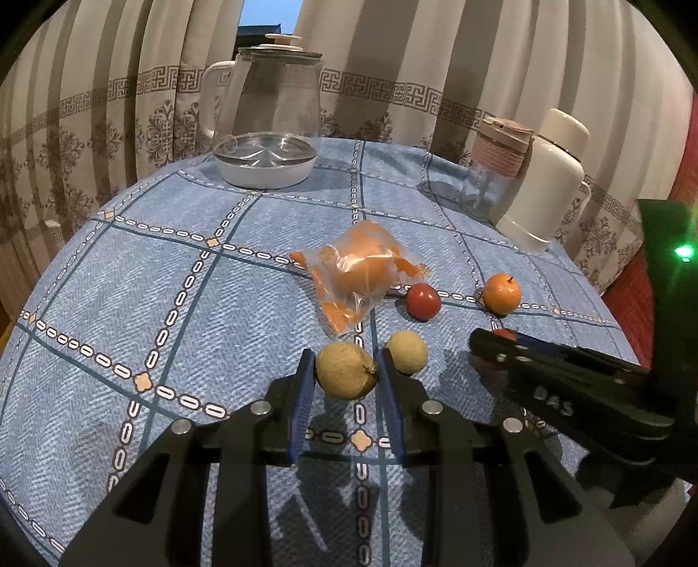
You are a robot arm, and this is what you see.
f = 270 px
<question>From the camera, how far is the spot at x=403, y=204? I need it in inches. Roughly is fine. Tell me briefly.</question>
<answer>Estimated at 14 inches.</answer>
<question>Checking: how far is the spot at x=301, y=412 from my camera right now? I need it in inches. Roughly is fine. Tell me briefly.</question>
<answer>Somewhere near 3 inches.</answer>
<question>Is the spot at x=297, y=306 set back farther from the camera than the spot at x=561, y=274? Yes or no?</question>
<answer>No</answer>
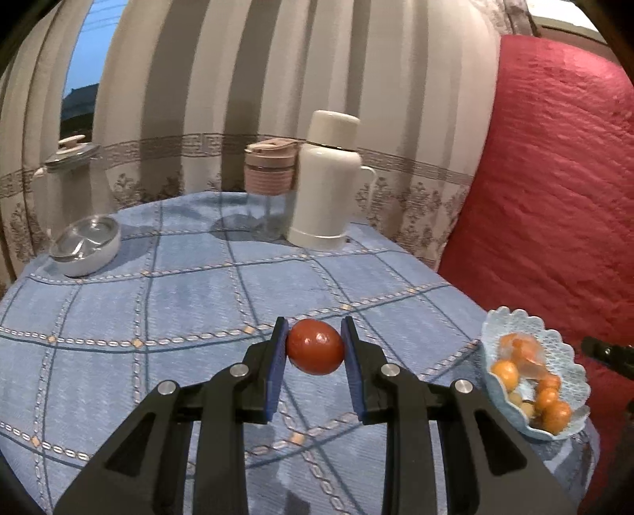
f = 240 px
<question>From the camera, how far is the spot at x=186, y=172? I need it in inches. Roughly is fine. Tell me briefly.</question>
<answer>Estimated at 17 inches.</answer>
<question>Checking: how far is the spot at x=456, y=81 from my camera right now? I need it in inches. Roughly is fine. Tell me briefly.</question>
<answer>Somewhere near 25 inches.</answer>
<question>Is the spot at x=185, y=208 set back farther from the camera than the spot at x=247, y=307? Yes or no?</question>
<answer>Yes</answer>
